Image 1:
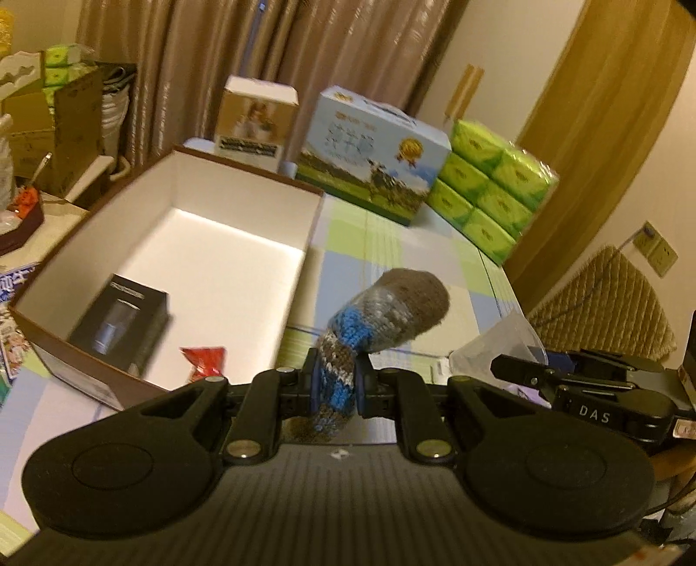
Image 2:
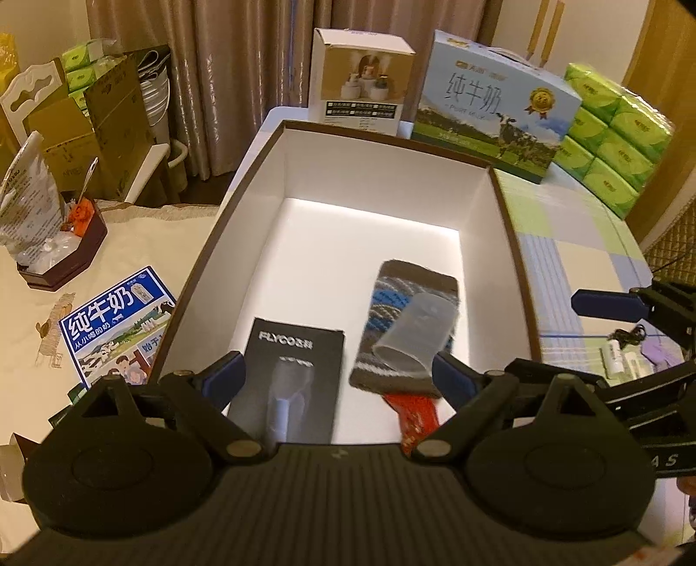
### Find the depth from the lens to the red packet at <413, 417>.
approximately 24.8 cm

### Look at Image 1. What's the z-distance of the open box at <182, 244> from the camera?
approximately 44.2 cm

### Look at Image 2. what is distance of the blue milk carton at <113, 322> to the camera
approximately 46.1 cm

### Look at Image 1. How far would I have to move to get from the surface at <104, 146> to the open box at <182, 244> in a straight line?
approximately 120.6 cm

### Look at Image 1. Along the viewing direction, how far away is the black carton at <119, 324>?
approximately 27.4 cm

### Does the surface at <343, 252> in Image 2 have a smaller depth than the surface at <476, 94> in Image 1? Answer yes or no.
yes

